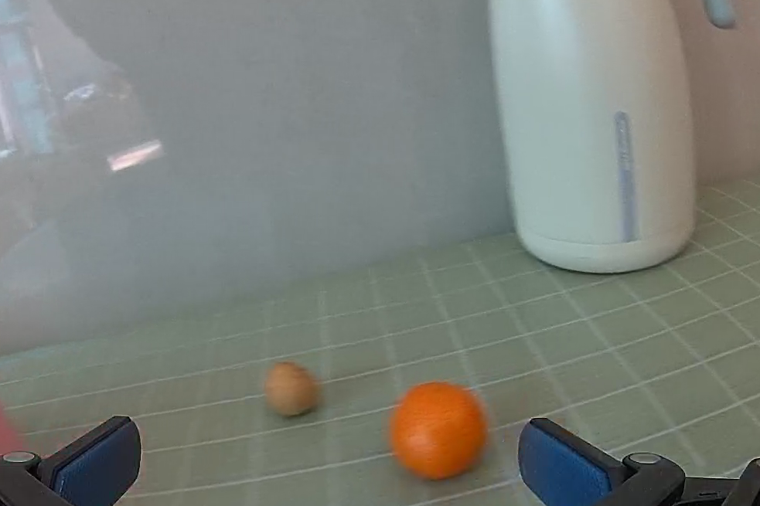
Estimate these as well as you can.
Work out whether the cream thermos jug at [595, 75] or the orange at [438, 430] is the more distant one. The cream thermos jug.
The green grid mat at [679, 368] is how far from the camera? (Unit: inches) 9.3 inches.
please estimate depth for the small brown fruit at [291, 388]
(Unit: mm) 278 millimetres.
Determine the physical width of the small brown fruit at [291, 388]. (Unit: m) 0.028 metres.
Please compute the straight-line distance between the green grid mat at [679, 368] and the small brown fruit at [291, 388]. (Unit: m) 0.189 metres.
